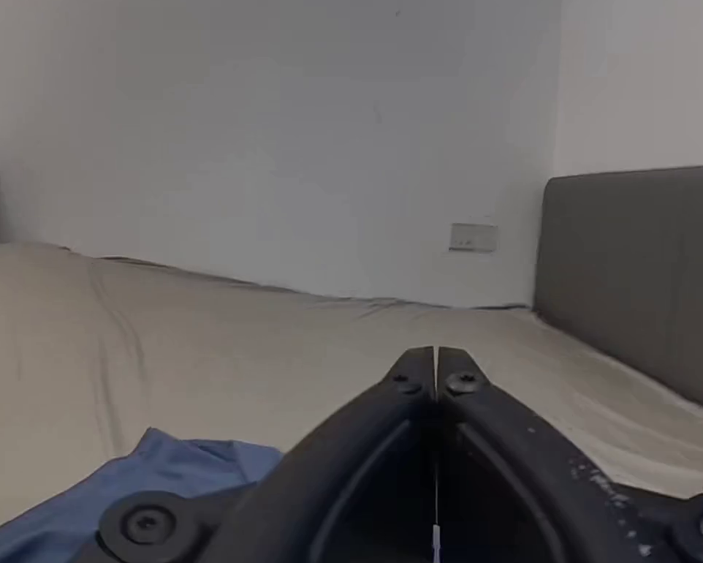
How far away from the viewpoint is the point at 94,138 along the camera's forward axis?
1.359 metres

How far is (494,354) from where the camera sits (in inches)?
39.65

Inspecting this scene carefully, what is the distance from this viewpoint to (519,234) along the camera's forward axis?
1433 mm

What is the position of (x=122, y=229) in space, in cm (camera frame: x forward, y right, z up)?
(143.5, -86.7, 14.3)

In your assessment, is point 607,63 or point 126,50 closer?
point 607,63

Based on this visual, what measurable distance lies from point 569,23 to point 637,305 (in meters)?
1.118

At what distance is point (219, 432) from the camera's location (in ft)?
1.959

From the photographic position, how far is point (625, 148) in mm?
933

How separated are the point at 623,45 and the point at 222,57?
1.356 meters

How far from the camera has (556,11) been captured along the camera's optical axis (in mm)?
1243

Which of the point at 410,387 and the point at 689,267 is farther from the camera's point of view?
the point at 689,267

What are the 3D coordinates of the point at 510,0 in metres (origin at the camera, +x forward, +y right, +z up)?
(1.240, 0.583, 1.064)

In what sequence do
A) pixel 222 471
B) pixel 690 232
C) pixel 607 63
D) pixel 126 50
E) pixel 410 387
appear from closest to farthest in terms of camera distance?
pixel 410 387 < pixel 222 471 < pixel 690 232 < pixel 607 63 < pixel 126 50

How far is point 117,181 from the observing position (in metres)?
1.396

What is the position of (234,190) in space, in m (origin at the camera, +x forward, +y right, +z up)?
(1.403, -0.416, 0.296)

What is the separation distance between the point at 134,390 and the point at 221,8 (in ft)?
4.266

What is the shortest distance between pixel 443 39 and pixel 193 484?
4.831 ft

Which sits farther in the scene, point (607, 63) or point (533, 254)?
point (533, 254)

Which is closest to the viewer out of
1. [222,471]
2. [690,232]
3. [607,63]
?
[222,471]

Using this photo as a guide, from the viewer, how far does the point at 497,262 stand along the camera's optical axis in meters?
1.455

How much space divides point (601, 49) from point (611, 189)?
0.524 metres

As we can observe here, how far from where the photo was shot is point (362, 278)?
4.818 ft

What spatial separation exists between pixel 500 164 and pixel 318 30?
829 millimetres
